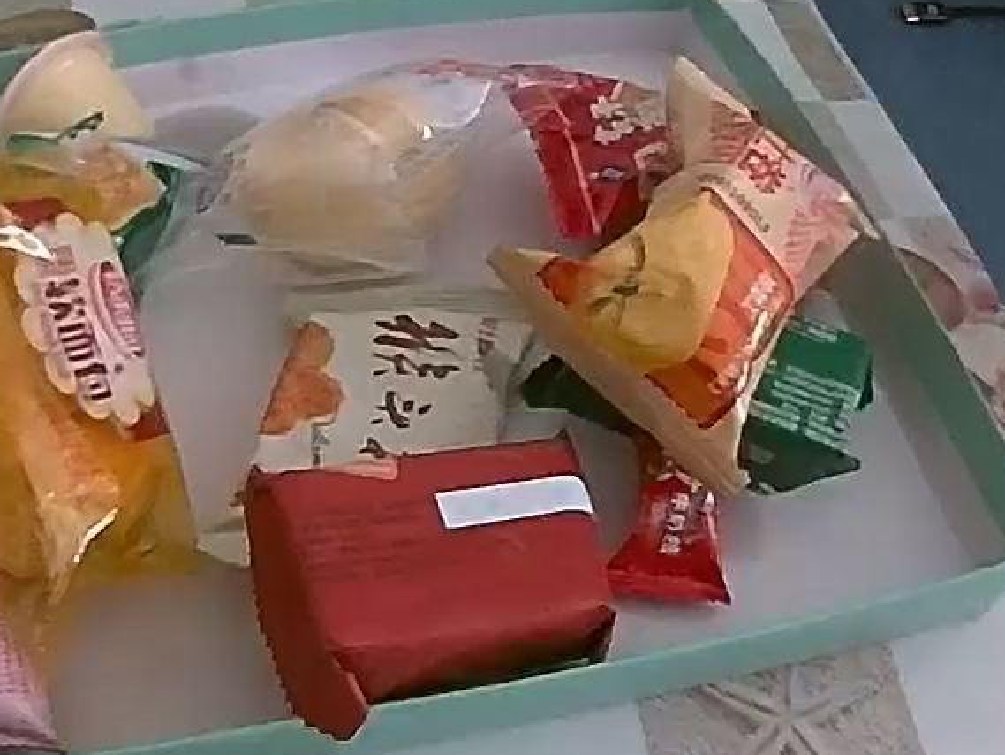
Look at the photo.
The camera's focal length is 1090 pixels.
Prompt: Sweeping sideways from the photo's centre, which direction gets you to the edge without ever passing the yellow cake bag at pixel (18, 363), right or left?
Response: right

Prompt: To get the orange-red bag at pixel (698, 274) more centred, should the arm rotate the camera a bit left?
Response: no

